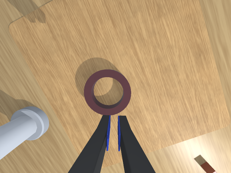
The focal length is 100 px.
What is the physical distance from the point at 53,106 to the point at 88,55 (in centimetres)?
16.4

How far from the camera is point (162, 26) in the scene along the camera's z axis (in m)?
0.23

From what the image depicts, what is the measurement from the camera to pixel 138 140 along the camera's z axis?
0.914 feet

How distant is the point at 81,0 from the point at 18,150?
0.45 metres

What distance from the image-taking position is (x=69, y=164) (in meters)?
0.30

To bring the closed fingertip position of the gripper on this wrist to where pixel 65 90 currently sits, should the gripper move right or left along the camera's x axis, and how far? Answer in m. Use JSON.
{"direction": "left", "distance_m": 0.127}

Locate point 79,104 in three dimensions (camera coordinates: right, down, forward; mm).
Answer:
(-94, 47, 265)

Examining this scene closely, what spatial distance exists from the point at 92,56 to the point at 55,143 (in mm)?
270

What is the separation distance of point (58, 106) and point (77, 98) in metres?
0.06

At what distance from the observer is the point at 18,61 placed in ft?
0.83

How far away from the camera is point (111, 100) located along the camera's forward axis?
0.26m

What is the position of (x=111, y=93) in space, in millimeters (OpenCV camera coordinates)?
(-9, 18, 257)

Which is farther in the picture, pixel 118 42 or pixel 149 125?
pixel 149 125

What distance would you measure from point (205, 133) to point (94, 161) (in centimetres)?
33.9

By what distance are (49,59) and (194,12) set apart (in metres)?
0.35

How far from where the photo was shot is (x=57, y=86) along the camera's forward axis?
0.26m

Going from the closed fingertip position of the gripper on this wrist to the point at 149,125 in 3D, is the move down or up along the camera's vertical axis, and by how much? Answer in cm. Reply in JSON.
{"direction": "down", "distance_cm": 6.2}

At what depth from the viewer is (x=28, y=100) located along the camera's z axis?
0.888ft

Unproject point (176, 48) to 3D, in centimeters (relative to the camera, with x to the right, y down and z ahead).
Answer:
(14.1, -8.9, 23.3)

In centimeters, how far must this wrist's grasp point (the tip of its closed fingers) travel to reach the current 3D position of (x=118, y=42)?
18.5

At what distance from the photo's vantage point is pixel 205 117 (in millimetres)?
260

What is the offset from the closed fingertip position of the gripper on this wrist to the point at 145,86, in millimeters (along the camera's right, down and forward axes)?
(77, -42, 129)

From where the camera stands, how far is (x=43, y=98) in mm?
268
